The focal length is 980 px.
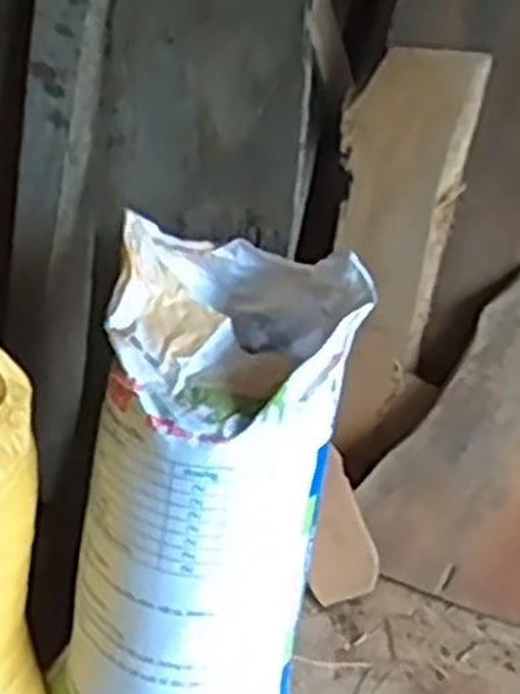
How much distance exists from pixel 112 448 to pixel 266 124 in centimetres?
57.8

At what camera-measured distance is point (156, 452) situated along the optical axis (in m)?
1.277

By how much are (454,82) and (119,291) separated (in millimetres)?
669

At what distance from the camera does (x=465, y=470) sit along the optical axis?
1770mm

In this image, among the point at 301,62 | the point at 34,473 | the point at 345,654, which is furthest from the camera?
the point at 345,654

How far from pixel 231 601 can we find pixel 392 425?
0.623m

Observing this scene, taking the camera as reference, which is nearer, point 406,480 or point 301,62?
point 301,62

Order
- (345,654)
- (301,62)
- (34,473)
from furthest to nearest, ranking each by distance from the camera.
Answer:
(345,654) → (301,62) → (34,473)

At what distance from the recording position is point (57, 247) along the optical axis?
173.8cm

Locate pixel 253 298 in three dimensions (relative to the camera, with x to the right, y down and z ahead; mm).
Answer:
(-11, -73, 1517)

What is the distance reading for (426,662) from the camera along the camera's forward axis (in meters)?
1.695

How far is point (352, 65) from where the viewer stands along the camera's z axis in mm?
1723

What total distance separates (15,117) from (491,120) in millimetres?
795

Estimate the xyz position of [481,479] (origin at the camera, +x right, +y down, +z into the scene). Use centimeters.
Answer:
(39.4, 23.8, 176.7)

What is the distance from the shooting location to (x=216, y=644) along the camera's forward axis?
1.318 metres

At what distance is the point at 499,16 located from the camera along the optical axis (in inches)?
62.55

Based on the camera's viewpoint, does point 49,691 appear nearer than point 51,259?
Yes

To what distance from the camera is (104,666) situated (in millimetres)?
1383

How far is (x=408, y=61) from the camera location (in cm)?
162.0

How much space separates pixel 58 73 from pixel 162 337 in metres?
0.564

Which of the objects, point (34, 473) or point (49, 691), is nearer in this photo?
point (34, 473)

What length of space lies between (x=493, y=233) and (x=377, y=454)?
1.479 ft

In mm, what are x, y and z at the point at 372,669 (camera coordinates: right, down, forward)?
(193, 556, 1669)
